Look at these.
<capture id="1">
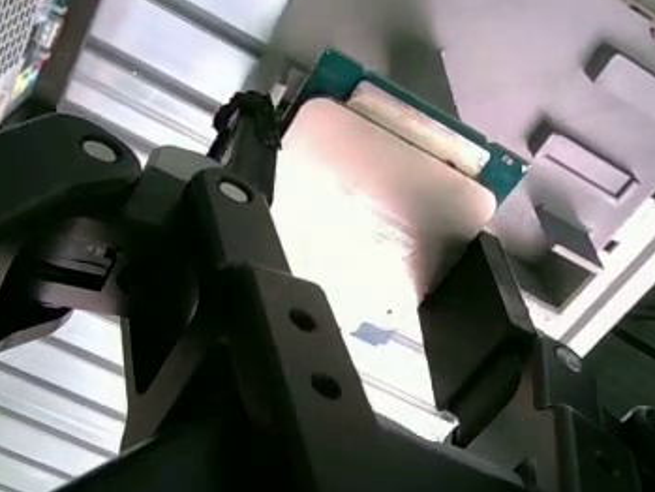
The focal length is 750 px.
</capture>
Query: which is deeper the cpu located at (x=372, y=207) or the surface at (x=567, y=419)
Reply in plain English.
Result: The cpu located at (x=372, y=207), it's more distant.
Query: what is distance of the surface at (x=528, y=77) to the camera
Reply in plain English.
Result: I'd estimate 37.7 cm.
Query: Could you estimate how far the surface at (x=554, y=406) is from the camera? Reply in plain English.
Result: That's 10.7 cm.
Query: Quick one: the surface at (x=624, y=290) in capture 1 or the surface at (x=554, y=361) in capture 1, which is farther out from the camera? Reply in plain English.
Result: My answer is the surface at (x=624, y=290) in capture 1.
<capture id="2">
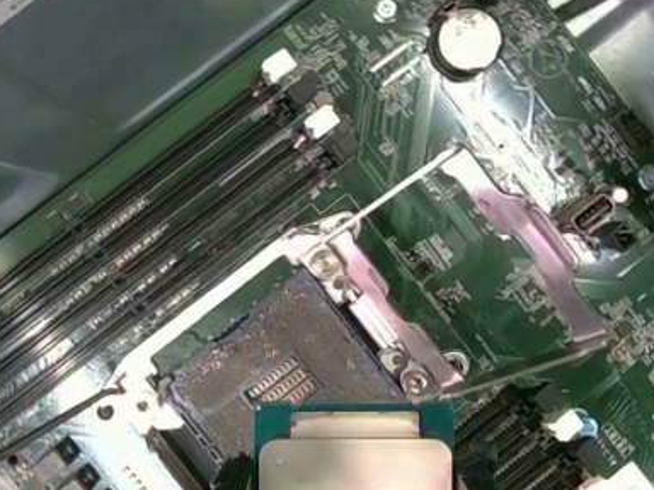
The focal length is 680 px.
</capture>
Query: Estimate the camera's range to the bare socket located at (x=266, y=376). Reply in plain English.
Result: The camera is 21.3 cm from the bare socket located at (x=266, y=376).
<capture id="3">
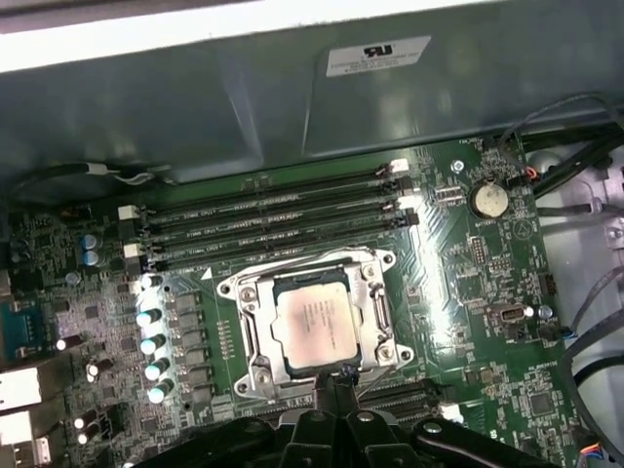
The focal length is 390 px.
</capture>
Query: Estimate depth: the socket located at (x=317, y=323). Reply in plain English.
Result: Depth: 21.5 cm.
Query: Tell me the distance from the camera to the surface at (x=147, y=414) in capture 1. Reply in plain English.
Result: 10.2 cm or so.
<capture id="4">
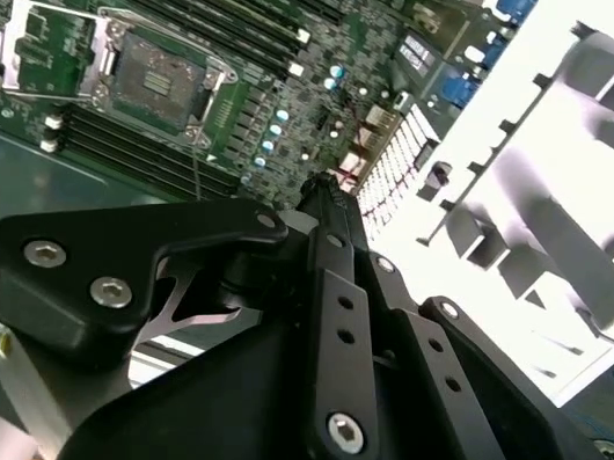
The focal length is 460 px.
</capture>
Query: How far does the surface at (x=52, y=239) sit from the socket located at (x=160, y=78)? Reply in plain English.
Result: 28.2 cm or so.
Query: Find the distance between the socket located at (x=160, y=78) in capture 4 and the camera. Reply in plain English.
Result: The camera is 33.0 cm from the socket located at (x=160, y=78) in capture 4.
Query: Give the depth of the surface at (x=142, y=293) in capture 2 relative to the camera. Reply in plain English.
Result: Roughly 20.9 cm.
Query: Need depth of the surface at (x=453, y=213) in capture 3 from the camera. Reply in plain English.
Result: The surface at (x=453, y=213) in capture 3 sits about 23.2 cm away.
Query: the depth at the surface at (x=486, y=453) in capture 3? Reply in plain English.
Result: About 9.5 cm from the camera.
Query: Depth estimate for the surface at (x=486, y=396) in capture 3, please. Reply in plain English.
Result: Looks like 22.7 cm.
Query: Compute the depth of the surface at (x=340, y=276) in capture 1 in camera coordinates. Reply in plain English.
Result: Looks like 15.3 cm.
